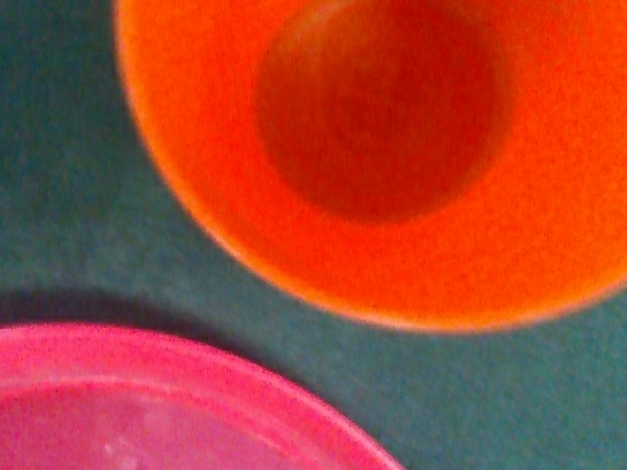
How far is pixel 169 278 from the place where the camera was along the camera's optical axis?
0.584ft

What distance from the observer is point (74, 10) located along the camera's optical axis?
6.94 inches

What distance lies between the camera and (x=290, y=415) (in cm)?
17.3

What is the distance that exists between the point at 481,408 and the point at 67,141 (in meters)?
0.107

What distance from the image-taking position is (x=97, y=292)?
17.8 cm

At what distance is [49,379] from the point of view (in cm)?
17.5

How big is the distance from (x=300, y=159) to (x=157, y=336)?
1.90 inches

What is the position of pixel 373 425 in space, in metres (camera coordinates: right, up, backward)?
(0.013, -0.041, -0.179)

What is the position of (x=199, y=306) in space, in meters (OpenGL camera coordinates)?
(-0.025, -0.016, -0.178)

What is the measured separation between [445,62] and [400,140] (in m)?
0.019

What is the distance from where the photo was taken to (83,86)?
17.7cm

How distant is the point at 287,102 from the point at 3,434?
3.72 inches

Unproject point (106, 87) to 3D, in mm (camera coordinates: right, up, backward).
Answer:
(-45, 32, -177)

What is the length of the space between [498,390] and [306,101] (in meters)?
0.075

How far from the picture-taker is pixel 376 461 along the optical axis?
0.171 meters

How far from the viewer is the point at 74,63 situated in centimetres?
17.7

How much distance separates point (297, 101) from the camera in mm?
176

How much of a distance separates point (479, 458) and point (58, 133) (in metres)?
0.115
